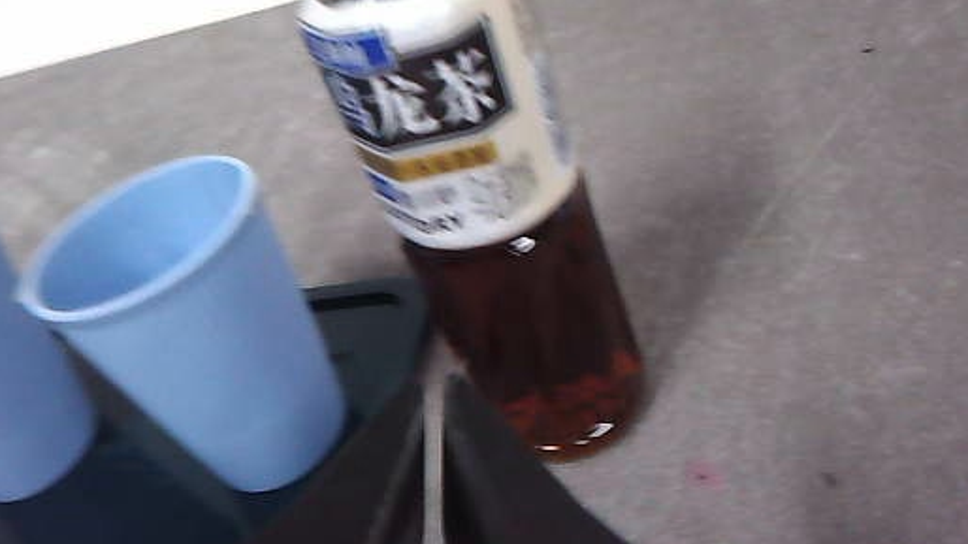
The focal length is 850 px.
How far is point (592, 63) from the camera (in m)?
0.507
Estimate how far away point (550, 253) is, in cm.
22.1
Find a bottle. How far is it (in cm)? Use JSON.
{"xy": [420, 34], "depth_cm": 18.5}
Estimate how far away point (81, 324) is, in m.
0.259
